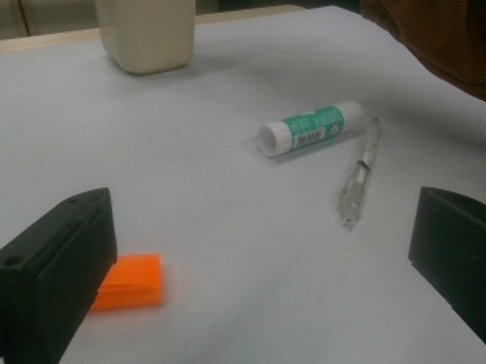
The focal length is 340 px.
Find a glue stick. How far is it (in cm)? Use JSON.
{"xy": [313, 127], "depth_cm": 26.6}
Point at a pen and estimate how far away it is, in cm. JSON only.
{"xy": [352, 194], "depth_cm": 23.1}
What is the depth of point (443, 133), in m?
0.321
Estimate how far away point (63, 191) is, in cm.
21.8
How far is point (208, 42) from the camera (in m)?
0.439
